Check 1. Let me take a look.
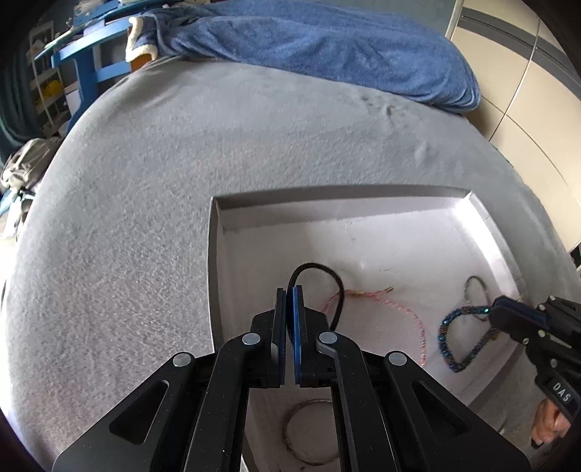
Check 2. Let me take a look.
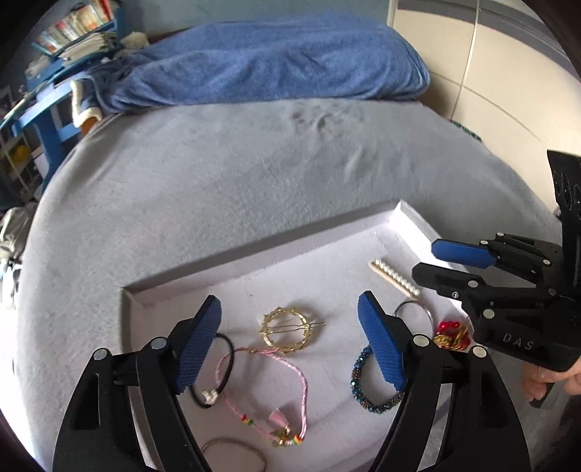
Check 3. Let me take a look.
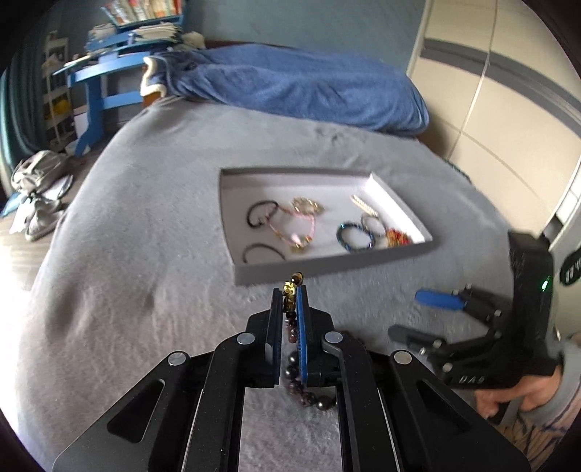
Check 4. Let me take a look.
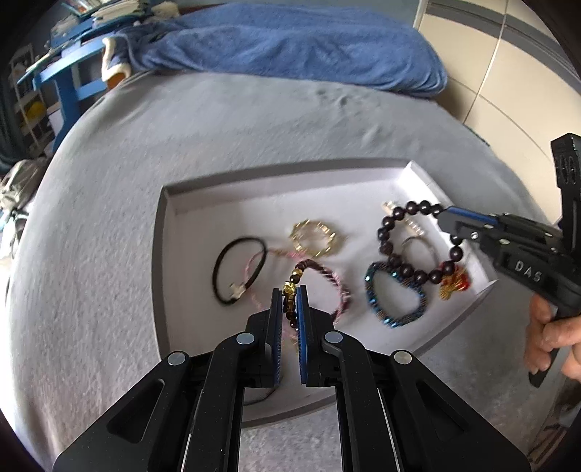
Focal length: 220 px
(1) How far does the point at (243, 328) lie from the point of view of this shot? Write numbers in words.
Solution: One hundred forty-seven millimetres.
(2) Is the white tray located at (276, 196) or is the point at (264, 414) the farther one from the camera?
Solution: The white tray located at (276, 196).
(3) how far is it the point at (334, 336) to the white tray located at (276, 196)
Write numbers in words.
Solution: One hundred seventy-one millimetres.
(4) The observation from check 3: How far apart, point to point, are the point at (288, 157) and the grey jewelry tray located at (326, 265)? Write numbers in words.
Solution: Three hundred eighteen millimetres.
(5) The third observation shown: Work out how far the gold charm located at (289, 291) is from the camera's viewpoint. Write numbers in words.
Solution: One hundred twenty-two millimetres.
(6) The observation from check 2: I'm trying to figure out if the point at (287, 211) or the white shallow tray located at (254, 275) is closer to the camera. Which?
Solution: The white shallow tray located at (254, 275).
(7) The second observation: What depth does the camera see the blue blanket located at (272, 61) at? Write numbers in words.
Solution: Five hundred sixty-four millimetres.
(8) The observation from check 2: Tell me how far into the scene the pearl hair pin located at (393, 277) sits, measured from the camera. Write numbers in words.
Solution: Two hundred one millimetres.
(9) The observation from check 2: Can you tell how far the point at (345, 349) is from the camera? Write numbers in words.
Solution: One hundred sixty millimetres.
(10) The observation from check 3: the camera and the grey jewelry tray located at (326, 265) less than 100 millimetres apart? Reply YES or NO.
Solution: NO.
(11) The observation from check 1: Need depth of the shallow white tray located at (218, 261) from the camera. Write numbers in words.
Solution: One hundred twenty-seven millimetres.
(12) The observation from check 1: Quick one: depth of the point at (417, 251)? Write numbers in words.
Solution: One hundred eighty-four millimetres.
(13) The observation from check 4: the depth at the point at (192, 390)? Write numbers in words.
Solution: Sixty-one millimetres.
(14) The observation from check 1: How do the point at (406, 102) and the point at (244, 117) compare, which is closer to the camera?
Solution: The point at (244, 117).
